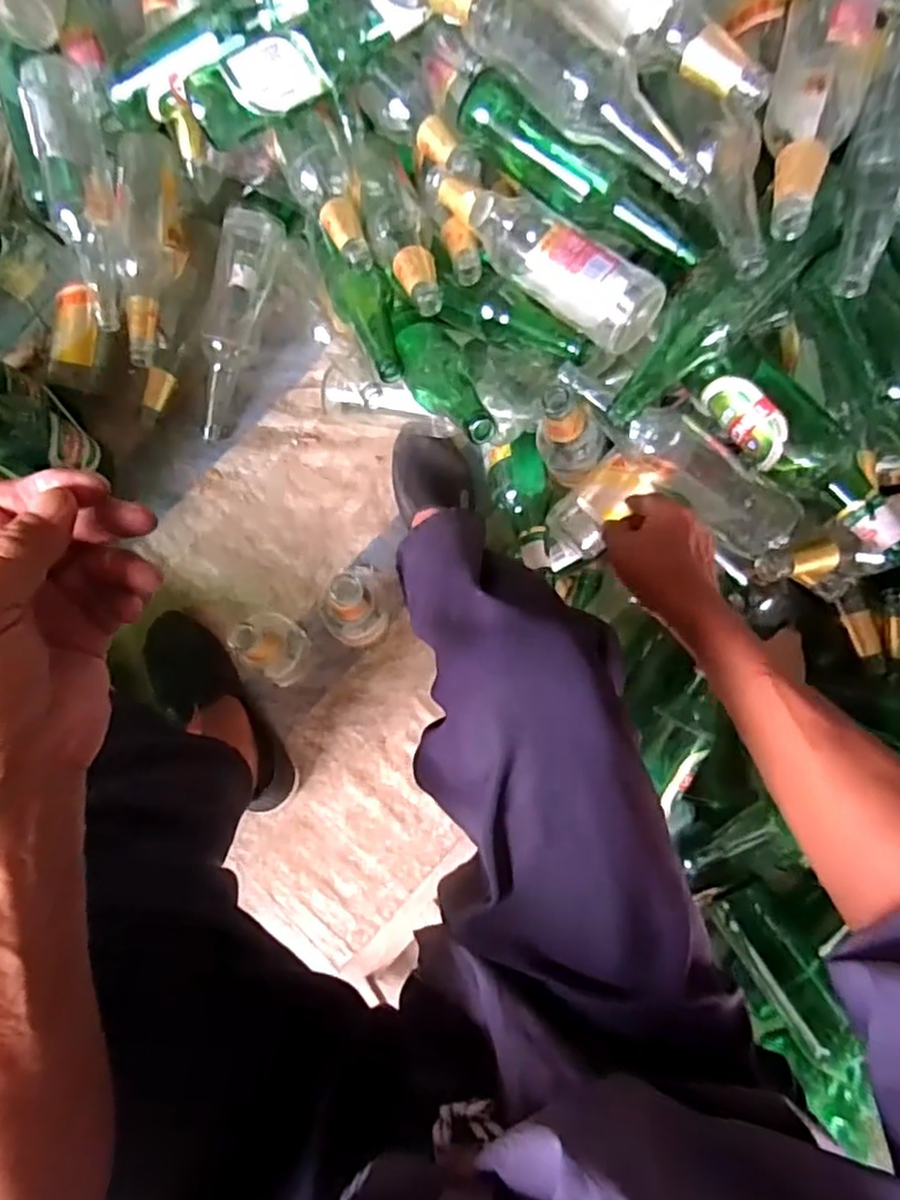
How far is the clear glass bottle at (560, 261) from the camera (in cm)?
63.0
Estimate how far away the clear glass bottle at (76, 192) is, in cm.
73.9
